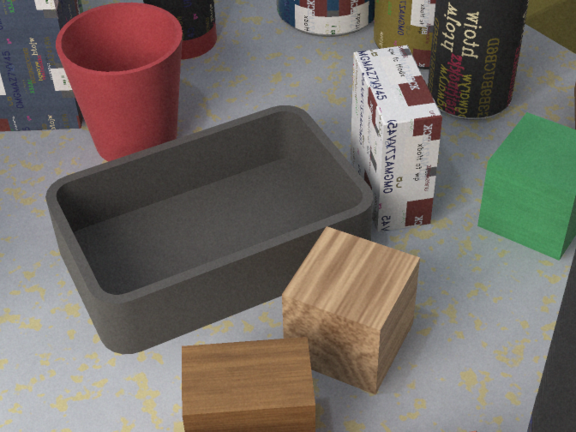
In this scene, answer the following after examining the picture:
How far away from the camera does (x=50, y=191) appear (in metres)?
0.526

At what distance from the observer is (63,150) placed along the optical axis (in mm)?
609

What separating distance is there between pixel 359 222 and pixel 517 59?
16.5cm

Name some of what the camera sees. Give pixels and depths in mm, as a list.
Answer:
- block (248, 387): 423 mm
- box (394, 136): 506 mm

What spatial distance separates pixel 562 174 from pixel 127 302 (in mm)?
229

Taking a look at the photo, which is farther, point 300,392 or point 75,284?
point 75,284

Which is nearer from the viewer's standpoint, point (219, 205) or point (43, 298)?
point (43, 298)

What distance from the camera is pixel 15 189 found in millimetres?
585

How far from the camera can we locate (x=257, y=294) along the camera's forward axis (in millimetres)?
512

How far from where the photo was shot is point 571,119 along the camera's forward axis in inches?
24.40

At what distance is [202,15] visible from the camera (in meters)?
0.658

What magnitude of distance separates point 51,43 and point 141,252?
0.452ft

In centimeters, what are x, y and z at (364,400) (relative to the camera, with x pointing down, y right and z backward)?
(8.8, 3.6, -47.4)

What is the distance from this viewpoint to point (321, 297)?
0.457m

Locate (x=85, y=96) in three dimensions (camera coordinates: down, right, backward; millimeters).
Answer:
(-67, -114, -557)

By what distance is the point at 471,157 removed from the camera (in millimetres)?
597

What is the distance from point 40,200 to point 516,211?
0.269 meters
